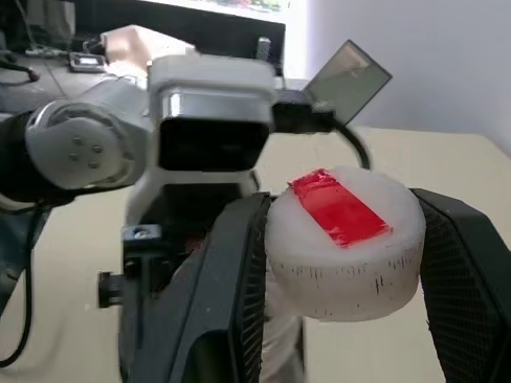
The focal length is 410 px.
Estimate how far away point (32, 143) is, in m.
0.253
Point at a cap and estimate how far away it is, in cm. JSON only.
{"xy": [345, 244], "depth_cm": 8.3}
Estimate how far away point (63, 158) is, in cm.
25.3
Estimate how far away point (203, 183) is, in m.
0.170
